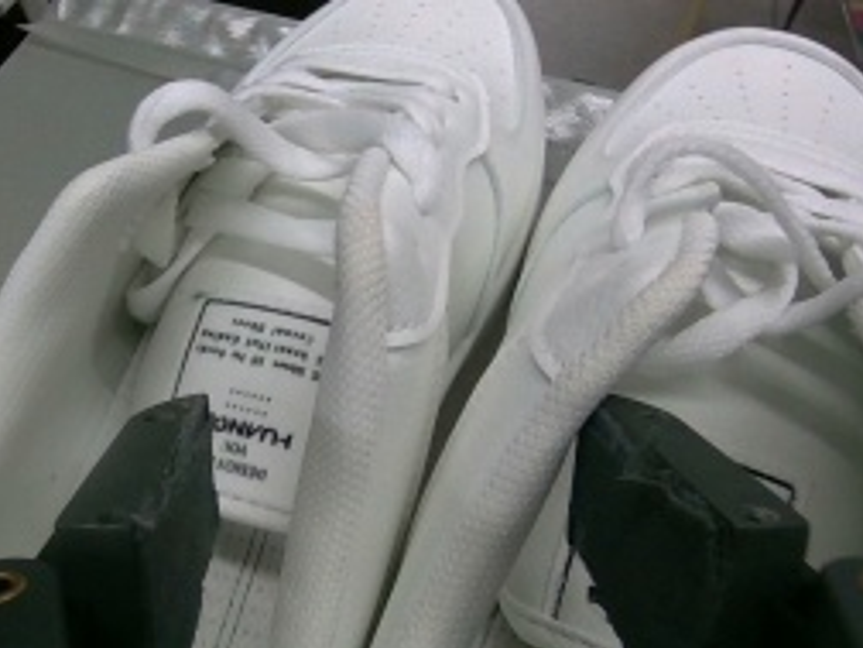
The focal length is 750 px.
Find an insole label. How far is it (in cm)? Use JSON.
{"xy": [251, 365], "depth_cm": 15.9}
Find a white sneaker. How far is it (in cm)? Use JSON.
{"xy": [738, 224], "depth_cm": 14.5}
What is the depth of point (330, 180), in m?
0.163
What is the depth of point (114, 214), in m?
0.141
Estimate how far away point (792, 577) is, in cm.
6.9
